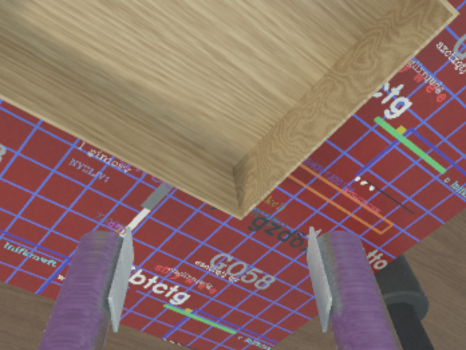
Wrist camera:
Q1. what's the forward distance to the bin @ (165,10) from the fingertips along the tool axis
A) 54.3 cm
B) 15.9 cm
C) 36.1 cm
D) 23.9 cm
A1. D

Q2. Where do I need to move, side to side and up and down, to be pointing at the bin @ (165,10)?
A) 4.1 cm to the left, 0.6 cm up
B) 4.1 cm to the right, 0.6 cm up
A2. A

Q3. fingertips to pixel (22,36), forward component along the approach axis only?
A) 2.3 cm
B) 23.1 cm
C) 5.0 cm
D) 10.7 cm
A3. B

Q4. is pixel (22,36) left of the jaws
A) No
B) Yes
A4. B

